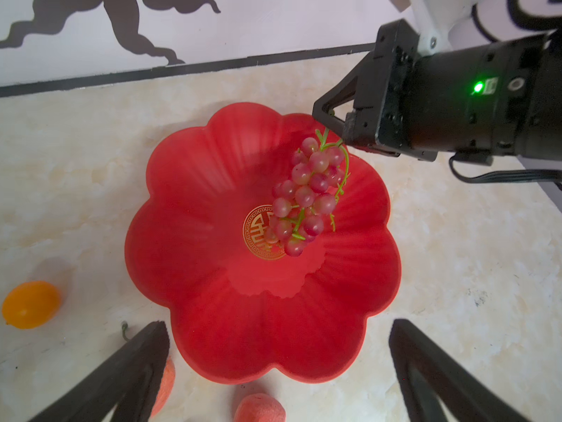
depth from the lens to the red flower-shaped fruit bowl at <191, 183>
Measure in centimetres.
~23.9 centimeters.
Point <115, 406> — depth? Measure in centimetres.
~7.6 centimeters.
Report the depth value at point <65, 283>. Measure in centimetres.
~20.7 centimeters.
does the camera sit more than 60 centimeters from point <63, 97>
No.
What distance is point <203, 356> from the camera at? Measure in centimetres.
~17.3 centimeters.
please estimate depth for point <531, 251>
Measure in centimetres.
~35.4 centimeters.
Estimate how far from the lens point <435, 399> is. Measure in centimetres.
~8.1 centimeters.
